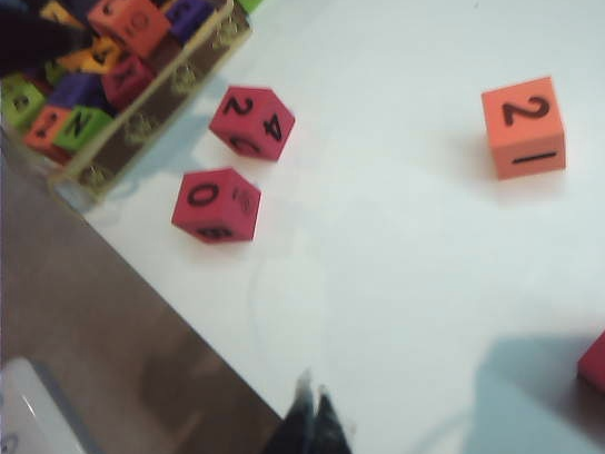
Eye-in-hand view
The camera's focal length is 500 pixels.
range to the orange block at <525, 127>: 14.0 inches
depth to the red block at <253, 121>: 17.9 inches
the red block at <253, 121> - width: 2.7 inches
